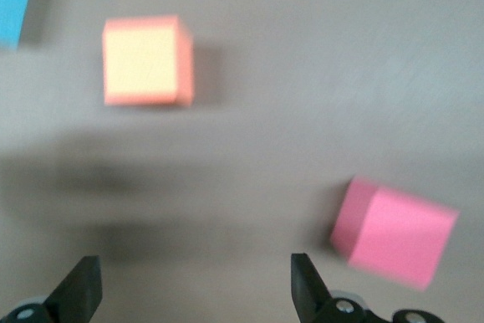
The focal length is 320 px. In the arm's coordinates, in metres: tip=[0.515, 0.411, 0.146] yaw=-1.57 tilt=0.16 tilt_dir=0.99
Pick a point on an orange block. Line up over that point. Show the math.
Orange block: at (145, 60)
Going straight down, the gripper lands at: (226, 198)
Offset right in the picture ≈ -0.054 m
Offset up in the picture ≈ 0.119 m
Picture right, in the arm's axes = (cos(yaw), sin(yaw)) = (cos(-1.57), sin(-1.57)) = (0.001, -1.000)
Picture up, in the arm's axes = (-sin(yaw), cos(yaw)) = (1.000, 0.001)
Move = offset right · picture right + offset up · picture up = -0.054 · (0.001, -1.000) + 0.119 · (1.000, 0.001) = (0.119, 0.054) m
New position = tip + move = (0.515, 0.411) + (0.119, 0.054) = (0.634, 0.465) m
Distance to move = √(0.119² + 0.054²) = 0.131 m
Lined up before the move (within 0.02 m)? 0.131 ≥ 0.02, so no
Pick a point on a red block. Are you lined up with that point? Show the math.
Red block: at (391, 232)
Going straight down, the gripper lands at: (226, 198)
Offset right in the picture ≈ 0.129 m
Offset up in the picture ≈ -0.013 m
Picture right, in the arm's axes = (cos(yaw), sin(yaw)) = (cos(-1.57), sin(-1.57)) = (0.001, -1.000)
Picture up, in the arm's axes = (-sin(yaw), cos(yaw)) = (1.000, 0.001)
Move = offset right · picture right + offset up · picture up = 0.129 · (0.001, -1.000) + (-0.013) · (1.000, 0.001) = (-0.013, -0.129) m
New position = tip + move = (0.515, 0.411) + (-0.013, -0.129) = (0.502, 0.282) m
Distance to move = √((-0.013)² + (-0.129)²) = 0.130 m
Lined up (within 0.02 m)? 0.130 ≥ 0.02, so no
